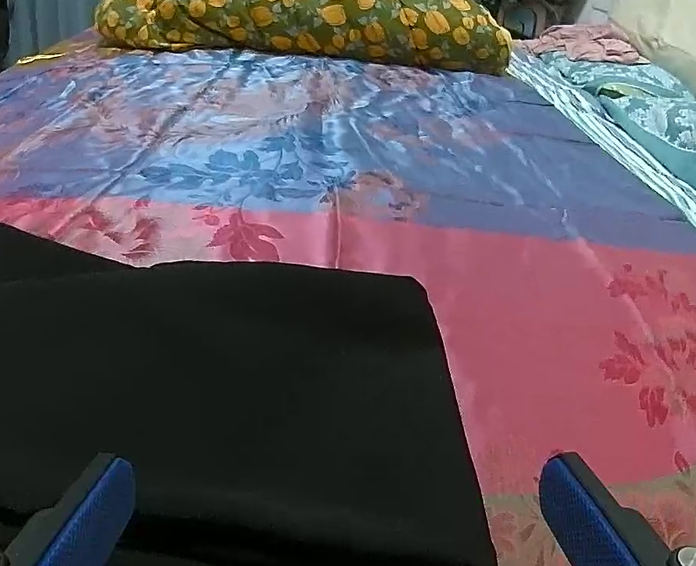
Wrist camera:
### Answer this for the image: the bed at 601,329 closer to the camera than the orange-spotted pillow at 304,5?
yes

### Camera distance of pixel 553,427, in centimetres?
21.7 centimetres

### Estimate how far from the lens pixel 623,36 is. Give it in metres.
1.145 metres

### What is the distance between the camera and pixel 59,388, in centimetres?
18.5 centimetres

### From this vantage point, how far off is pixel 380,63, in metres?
0.931 metres

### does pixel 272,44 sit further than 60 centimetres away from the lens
yes

